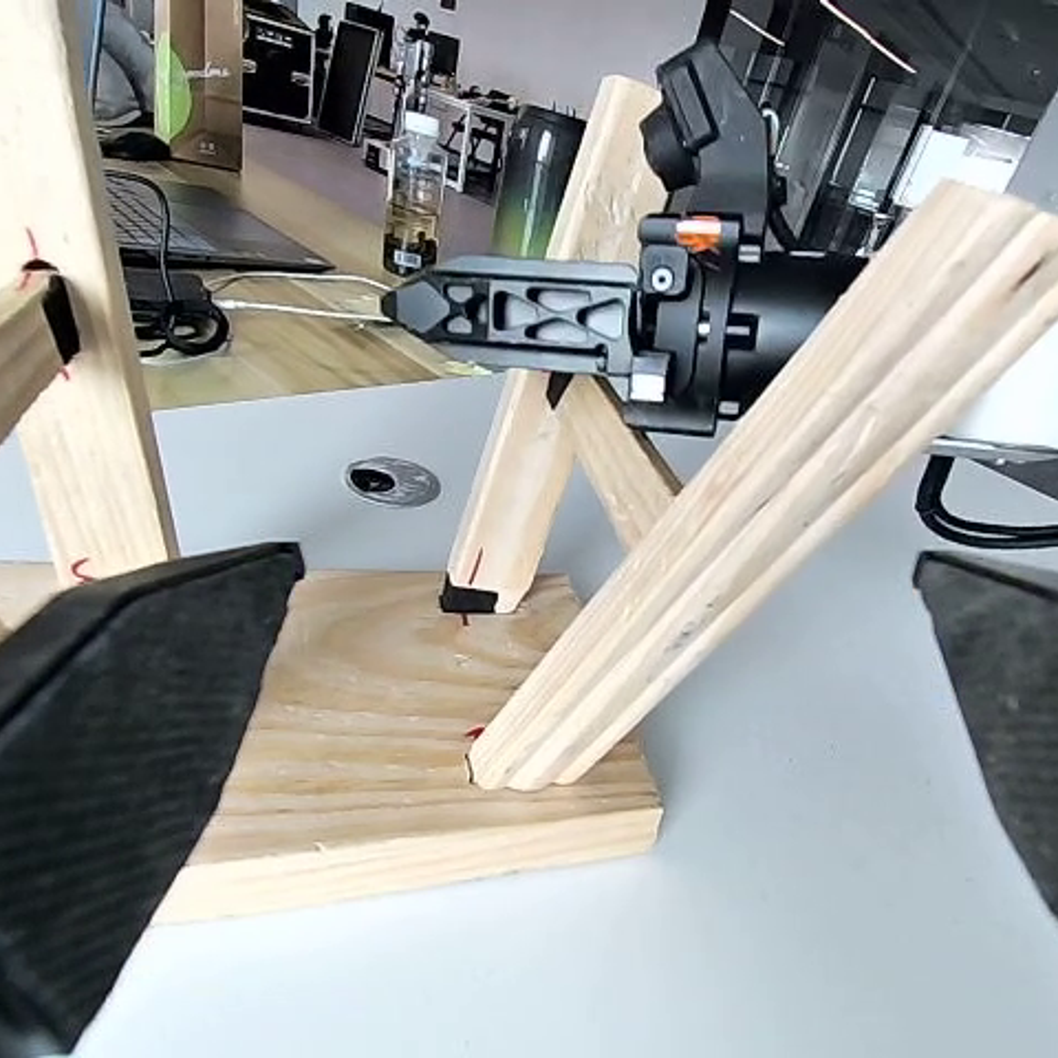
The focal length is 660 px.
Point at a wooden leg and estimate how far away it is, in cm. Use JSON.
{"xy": [973, 281], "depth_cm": 12.7}
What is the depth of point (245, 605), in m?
0.084
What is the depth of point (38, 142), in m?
0.151
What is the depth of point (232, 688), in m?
0.081
